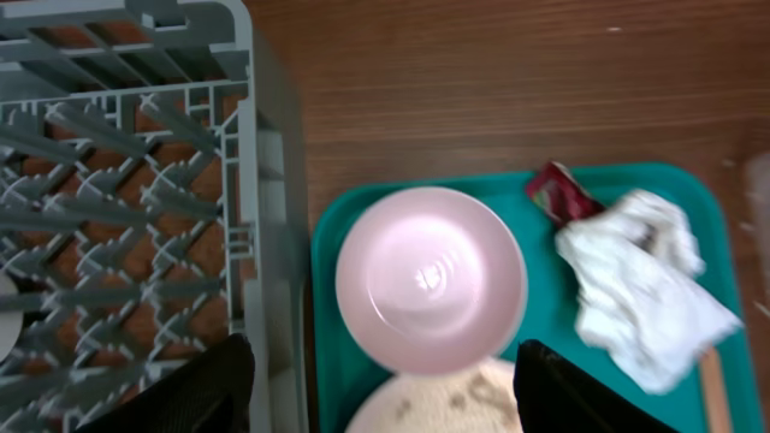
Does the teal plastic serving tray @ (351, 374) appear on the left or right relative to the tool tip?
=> Hmm, left.
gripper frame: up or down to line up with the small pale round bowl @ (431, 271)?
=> Move the gripper down.
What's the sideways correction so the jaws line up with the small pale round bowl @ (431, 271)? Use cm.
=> Should be 3.1 centimeters right.
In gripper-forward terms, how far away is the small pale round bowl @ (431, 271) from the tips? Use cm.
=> 15.4 centimeters from the fingertips.
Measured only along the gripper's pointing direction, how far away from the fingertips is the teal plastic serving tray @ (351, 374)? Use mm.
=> I'd say 134 millimeters.
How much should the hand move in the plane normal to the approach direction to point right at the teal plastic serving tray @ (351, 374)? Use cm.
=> Shift 2.4 centimeters left and 15.6 centimeters down.
